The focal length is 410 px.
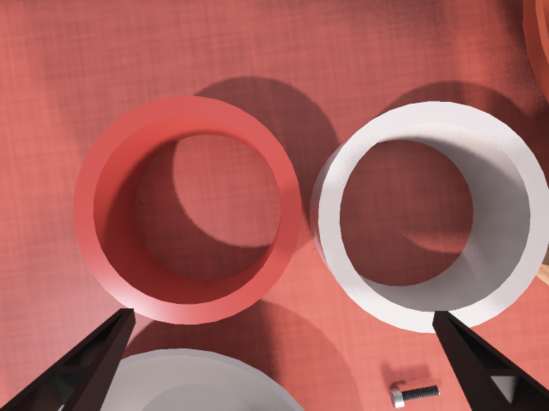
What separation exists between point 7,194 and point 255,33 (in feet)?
0.505

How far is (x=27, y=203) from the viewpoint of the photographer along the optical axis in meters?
0.214

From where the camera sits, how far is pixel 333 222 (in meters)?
0.164

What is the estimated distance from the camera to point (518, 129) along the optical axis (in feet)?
0.688

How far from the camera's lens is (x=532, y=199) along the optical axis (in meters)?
0.163

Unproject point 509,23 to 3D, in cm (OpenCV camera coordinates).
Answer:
(12.0, -9.3, 20.9)

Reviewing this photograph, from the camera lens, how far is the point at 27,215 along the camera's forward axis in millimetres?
214

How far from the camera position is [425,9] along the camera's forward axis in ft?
0.687

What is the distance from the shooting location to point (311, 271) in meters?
0.213

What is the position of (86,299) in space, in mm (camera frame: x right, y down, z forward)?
(-99, 49, 214)

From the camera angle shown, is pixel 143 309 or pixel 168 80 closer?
pixel 143 309

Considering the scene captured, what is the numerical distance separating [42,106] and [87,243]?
0.094 meters

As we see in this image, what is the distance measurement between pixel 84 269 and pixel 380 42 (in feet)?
0.634

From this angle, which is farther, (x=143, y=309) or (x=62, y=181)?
(x=62, y=181)

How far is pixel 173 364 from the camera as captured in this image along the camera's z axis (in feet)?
0.645

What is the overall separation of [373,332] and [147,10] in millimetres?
204
